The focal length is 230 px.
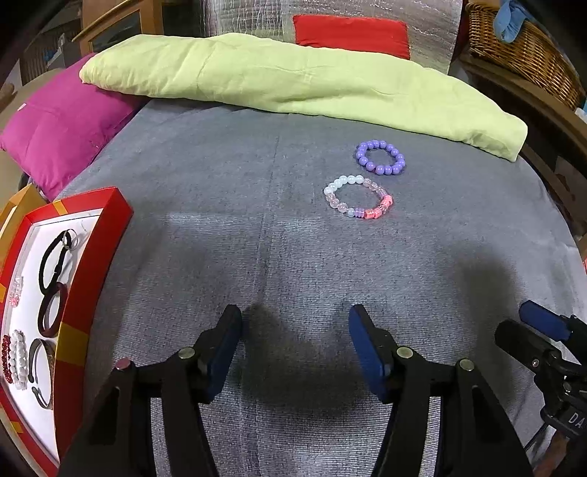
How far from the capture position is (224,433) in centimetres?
8.3

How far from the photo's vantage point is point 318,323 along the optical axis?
12.0 centimetres

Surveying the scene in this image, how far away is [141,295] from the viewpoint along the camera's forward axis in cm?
12.5

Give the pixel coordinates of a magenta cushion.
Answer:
(62, 128)

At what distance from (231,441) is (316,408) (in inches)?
1.89

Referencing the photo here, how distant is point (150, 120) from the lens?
0.282 metres

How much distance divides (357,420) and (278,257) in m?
0.109

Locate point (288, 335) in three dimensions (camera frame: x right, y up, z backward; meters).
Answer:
(-0.003, -0.045, -0.116)

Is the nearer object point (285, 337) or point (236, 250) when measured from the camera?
point (285, 337)

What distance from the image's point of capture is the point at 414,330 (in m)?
0.114

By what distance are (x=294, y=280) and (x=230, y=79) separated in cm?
28.8

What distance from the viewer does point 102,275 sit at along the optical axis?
12.4cm

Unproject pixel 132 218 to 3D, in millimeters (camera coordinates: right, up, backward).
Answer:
(-143, 30, -163)

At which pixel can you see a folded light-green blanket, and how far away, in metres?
(294, 81), 0.244 metres

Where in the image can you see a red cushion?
(351, 35)

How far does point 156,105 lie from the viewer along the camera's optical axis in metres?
0.285

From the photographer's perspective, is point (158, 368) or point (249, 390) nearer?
point (158, 368)

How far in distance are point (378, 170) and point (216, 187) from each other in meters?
0.151

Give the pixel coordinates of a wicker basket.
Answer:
[524,47]

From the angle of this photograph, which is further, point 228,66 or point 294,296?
point 228,66

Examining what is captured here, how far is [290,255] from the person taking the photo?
147 millimetres
